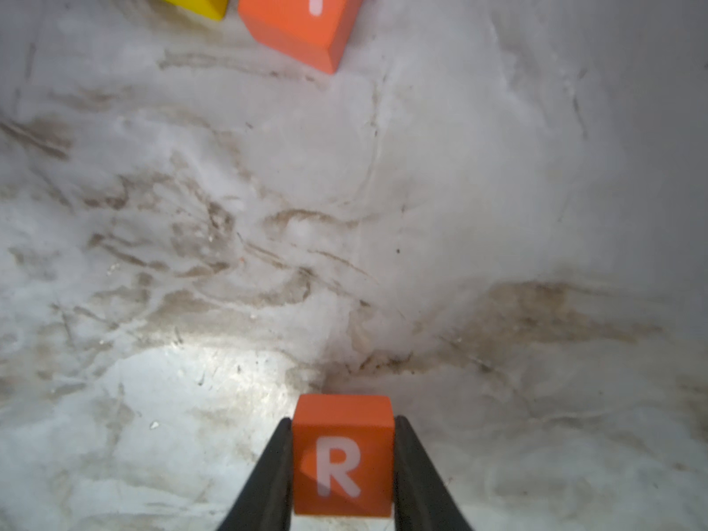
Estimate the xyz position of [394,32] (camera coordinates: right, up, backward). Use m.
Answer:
(0.013, 0.070, -0.096)

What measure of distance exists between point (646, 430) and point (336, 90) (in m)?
0.151

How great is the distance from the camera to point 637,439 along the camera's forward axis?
10.6 centimetres

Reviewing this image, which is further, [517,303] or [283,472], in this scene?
[517,303]

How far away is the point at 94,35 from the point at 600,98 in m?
0.170

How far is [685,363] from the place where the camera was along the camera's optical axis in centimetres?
10.2

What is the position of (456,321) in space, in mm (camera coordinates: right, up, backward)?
(36, -18, -106)

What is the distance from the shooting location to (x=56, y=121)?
0.347 feet

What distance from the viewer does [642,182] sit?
0.317ft

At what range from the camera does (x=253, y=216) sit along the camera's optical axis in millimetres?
106

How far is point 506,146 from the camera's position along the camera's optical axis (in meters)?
0.098

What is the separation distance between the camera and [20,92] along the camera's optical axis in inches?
4.14

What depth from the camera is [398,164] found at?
0.100 meters

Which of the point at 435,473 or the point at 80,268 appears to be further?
the point at 80,268

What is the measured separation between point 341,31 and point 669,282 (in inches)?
4.99

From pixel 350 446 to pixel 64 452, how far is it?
129 mm

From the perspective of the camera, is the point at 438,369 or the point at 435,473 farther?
the point at 438,369

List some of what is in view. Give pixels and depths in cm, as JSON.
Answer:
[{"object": "cube", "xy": [297, 32], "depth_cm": 8.3}]
